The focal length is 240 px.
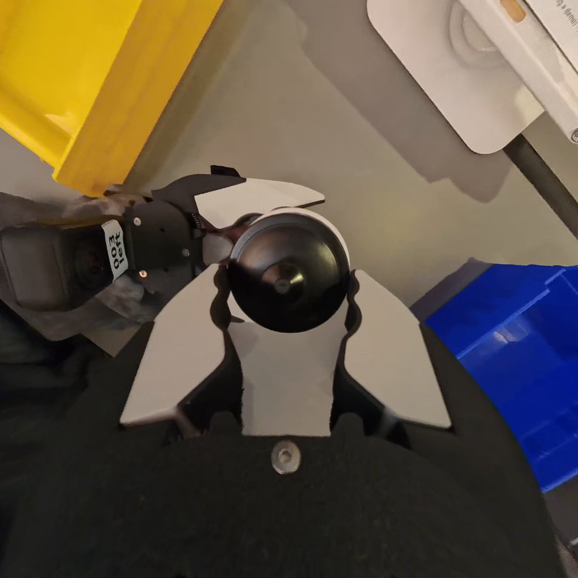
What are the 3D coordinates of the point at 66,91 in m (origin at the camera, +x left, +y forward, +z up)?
(0.270, 0.294, 0.239)

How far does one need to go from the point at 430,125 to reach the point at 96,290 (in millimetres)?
368

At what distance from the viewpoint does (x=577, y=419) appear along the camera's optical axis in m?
0.298

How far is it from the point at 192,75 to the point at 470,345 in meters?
0.428

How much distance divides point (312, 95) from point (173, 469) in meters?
0.355

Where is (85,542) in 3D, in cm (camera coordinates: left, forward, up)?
(3.2, 3.9, -4.0)

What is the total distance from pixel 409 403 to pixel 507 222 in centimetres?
36.4

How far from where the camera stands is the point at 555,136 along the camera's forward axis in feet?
0.919

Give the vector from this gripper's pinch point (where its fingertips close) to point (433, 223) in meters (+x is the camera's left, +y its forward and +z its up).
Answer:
(-0.186, 0.169, 0.074)

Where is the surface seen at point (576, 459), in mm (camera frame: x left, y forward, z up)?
(-331, 279, -196)

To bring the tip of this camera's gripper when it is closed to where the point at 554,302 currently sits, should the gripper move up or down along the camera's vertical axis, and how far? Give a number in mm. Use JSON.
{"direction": "down", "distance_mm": 27}

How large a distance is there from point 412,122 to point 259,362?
1.232 feet

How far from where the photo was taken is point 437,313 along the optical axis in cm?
33.5

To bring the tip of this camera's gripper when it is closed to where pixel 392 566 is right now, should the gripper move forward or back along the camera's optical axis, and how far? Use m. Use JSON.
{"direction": "back", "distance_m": 0.106}

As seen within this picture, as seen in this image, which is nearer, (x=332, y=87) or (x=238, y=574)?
(x=238, y=574)

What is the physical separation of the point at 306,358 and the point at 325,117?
1.053 feet

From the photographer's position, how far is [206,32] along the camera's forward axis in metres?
0.271

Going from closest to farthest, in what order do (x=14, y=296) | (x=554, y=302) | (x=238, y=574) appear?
(x=238, y=574) → (x=14, y=296) → (x=554, y=302)

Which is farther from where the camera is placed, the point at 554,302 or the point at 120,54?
the point at 554,302

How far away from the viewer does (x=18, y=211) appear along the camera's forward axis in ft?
0.879

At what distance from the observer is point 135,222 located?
0.182 m

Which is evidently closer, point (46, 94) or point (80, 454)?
point (80, 454)

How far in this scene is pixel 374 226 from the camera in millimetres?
317

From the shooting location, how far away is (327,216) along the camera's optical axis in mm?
317

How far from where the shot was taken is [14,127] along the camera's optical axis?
260 millimetres

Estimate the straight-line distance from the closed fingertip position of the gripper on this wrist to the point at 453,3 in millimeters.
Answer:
350

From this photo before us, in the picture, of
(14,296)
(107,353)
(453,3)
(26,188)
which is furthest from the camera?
(107,353)
